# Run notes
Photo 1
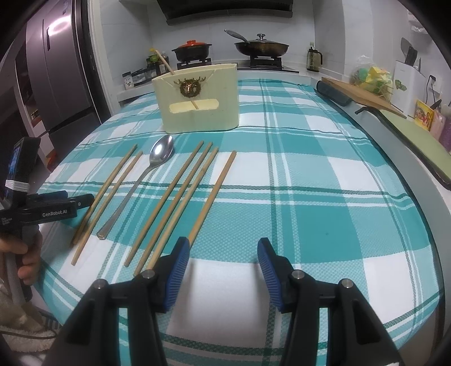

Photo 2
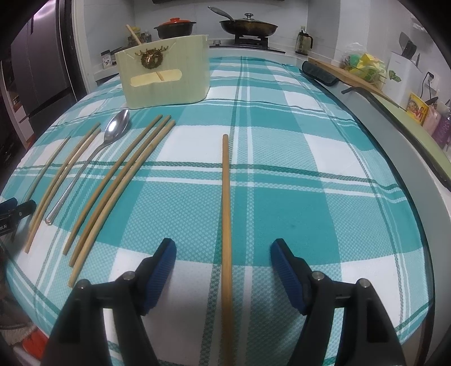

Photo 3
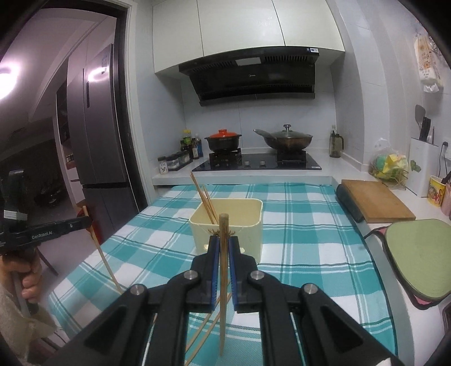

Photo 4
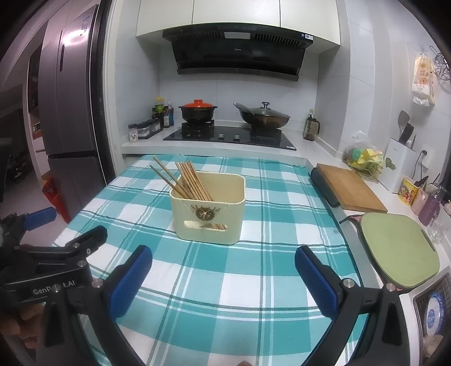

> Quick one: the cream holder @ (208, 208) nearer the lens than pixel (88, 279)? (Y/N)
N
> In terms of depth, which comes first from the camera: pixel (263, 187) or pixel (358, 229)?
pixel (358, 229)
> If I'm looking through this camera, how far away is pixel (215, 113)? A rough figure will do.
approx. 126 cm
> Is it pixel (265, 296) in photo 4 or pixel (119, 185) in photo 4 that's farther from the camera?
pixel (119, 185) in photo 4
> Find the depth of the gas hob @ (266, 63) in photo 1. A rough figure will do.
approx. 75 cm
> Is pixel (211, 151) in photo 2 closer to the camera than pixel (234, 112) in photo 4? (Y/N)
Y
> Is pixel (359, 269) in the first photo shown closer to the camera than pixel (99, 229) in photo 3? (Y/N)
Y
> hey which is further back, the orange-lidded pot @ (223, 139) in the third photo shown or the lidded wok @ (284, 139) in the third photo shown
the orange-lidded pot
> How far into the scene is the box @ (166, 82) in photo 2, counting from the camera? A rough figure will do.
approx. 23 cm
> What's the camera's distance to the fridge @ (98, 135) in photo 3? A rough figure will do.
approx. 97 cm
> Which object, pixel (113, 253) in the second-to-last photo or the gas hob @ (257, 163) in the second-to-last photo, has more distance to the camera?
the gas hob @ (257, 163) in the second-to-last photo
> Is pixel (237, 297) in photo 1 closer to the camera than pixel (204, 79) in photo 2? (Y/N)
Y
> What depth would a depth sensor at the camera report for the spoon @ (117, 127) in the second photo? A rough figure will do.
approx. 20 cm
